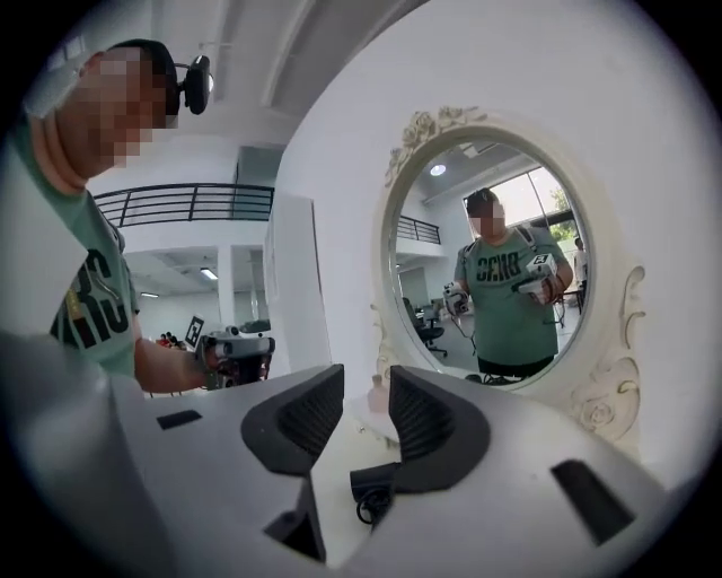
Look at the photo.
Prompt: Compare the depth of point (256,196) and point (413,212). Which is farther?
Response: Point (256,196) is the more distant one.

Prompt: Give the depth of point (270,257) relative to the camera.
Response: Point (270,257) sits about 116.9 centimetres away.

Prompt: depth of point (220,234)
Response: Roughly 220.5 centimetres from the viewpoint.

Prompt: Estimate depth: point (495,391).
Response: 6.1 centimetres, roughly.

